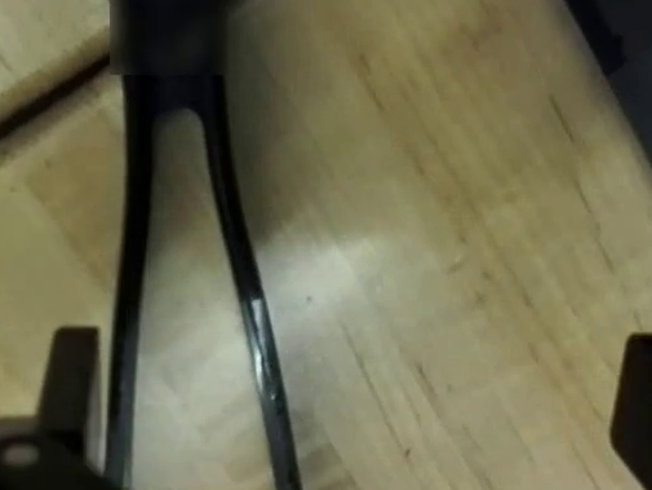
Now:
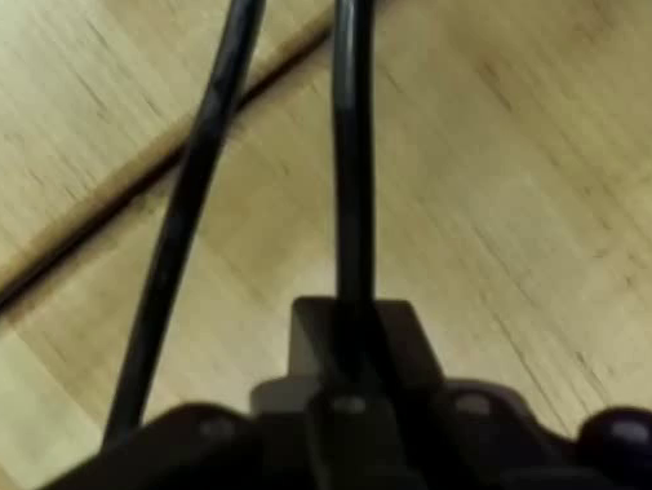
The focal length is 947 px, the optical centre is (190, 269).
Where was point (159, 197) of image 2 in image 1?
[1, 156]
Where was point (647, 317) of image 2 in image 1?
[494, 337]
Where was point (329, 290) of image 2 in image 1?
[175, 272]
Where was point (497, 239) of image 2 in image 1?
[352, 241]
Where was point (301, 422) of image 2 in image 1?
on the gripper
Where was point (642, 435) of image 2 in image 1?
on the gripper
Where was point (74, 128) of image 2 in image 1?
out of view
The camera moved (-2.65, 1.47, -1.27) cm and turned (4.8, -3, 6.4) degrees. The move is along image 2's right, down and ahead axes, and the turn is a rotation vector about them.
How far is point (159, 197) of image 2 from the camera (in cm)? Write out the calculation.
Same point in image 1: (1, 156)
Lens distortion: small
With the camera's turn undone = (1, 156) rotated by (-4.8, 3, -6.4) degrees = (46, 255)
Disparity in x = 46 - 159 = -113 px
Pixels from centre = 46 - 190 = -144 px
Depth = (focal length * move right - pixels from centre * move ahead) / disparity = (947 * (-2.65) - (-144) * (-1.27)) / (-113) = (-2509.55 - 182.88) / (-113) = -2692.43 / (-113) = 23.8 cm
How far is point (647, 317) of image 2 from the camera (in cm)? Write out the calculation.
Same point in image 1: (494, 337)
Lens distortion: small
With the camera's turn undone = (494, 337) rotated by (-4.8, 3, -6.4) degrees = (563, 381)
Disparity in x = 563 - 647 = -84 px
Pixels from centre = 563 - 190 = 373 px
Depth = (focal length * move right - pixels from centre * move ahead) / disparity = (947 * (-2.65) - 373 * (-1.27)) / (-84) = (-2509.55 - (-473.71)) / (-84) = -2035.84 / (-84) = 24.2 cm
